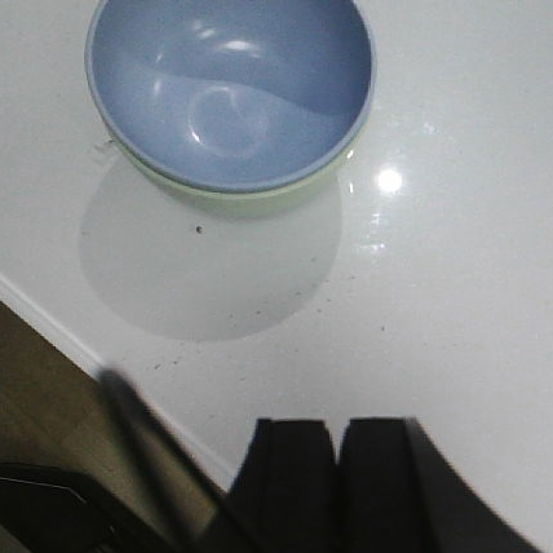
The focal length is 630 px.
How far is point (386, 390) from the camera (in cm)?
32.1
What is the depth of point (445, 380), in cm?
32.5
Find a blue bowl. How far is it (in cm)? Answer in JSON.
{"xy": [230, 96], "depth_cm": 36.0}
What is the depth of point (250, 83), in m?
0.361
